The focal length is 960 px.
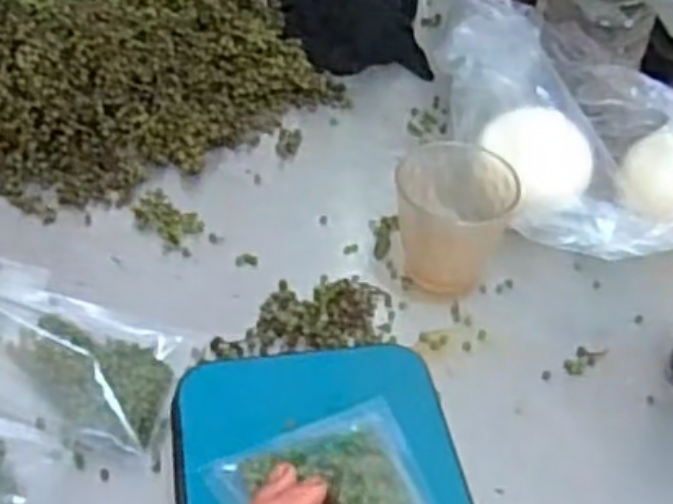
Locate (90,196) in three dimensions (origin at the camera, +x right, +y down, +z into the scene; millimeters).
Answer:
(-186, -43, 729)

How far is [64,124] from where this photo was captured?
0.744 m

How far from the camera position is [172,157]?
29.96 inches

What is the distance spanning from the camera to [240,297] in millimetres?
672

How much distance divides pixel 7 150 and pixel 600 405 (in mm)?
470

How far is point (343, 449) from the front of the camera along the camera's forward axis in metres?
0.484

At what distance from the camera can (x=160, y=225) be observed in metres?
0.715

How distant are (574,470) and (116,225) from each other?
0.365 meters

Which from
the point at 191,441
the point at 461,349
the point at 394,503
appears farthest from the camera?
the point at 461,349

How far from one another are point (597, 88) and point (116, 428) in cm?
44.7

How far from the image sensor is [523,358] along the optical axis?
65.0cm

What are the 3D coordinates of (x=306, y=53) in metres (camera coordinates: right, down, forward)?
(-0.027, -0.179, 0.854)

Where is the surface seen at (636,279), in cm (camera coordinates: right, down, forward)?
(22.4, 2.1, 71.3)

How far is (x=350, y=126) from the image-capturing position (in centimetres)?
81.3

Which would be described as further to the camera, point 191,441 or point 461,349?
point 461,349

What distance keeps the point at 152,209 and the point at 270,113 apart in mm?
147

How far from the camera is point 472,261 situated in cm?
66.7

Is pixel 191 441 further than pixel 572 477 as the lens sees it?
No

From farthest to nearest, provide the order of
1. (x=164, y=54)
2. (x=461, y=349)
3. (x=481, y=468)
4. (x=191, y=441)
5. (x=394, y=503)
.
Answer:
1. (x=164, y=54)
2. (x=461, y=349)
3. (x=481, y=468)
4. (x=191, y=441)
5. (x=394, y=503)

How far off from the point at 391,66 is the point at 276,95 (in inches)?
4.70

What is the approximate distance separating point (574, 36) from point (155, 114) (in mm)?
339

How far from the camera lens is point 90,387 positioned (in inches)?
23.00
